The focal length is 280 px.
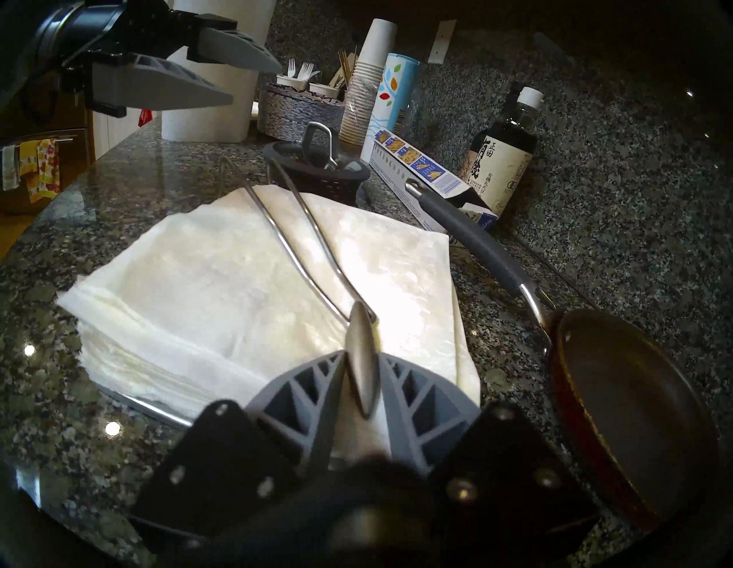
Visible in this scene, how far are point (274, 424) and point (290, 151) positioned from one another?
16.21 inches

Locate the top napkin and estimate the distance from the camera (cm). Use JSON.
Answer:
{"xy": [222, 269], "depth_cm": 13.4}

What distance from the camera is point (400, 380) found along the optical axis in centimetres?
9.4

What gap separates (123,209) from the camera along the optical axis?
22.7cm

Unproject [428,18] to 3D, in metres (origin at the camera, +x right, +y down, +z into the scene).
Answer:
(0.177, -0.701, 0.623)

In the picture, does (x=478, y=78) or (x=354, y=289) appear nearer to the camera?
(x=354, y=289)

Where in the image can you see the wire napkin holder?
(158,409)

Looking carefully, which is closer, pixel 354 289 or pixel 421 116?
pixel 354 289

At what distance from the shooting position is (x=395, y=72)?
1.572 ft

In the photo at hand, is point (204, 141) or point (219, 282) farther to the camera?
point (204, 141)

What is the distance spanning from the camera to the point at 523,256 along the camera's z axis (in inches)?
15.53

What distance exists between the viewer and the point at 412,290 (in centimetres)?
15.8

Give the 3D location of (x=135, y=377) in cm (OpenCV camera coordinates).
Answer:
(-9.5, 4.0, 10.3)

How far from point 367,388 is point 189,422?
75 millimetres

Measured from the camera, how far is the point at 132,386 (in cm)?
10.3

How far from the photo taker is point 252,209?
18.7cm

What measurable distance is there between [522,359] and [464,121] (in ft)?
1.72

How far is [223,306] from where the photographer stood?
0.383ft

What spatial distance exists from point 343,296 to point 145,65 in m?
0.17
